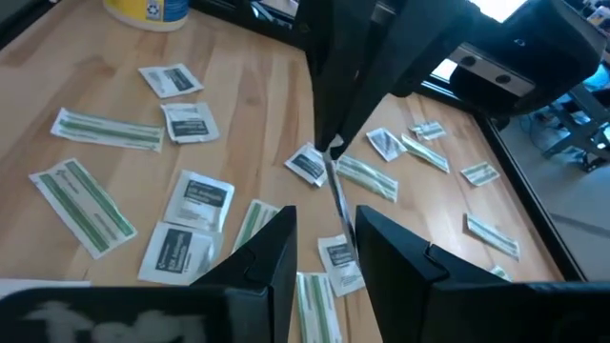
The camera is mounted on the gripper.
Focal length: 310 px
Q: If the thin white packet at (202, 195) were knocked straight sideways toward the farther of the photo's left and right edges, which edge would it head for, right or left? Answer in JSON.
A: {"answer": "right"}
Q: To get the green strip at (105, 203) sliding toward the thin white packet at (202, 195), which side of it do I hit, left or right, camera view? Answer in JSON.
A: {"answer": "left"}
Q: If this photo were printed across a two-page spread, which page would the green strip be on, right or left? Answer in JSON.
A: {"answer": "left"}
